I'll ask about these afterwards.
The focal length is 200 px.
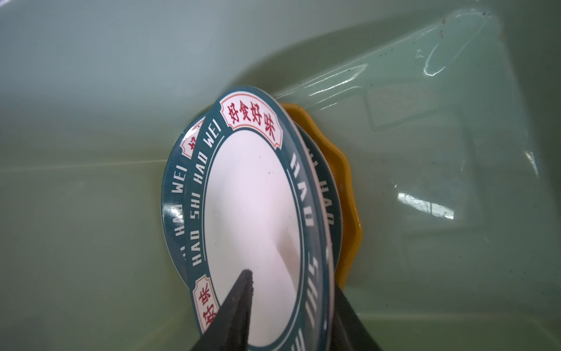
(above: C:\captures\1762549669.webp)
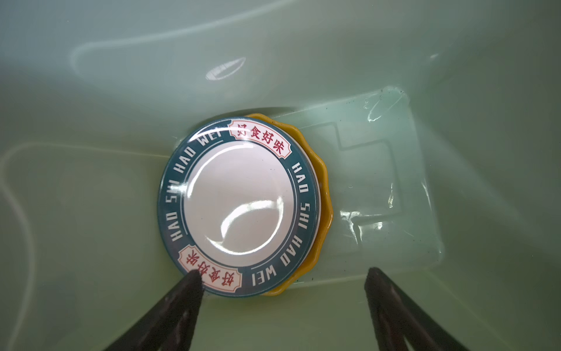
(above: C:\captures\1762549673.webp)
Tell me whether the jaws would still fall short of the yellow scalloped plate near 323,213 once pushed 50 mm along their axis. yes
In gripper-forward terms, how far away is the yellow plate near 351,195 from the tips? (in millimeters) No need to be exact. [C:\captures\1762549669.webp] 59
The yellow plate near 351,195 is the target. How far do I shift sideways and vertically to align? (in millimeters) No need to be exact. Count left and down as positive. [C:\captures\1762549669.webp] -52, -6
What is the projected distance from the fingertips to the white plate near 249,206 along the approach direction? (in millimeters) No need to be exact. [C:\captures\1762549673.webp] 119
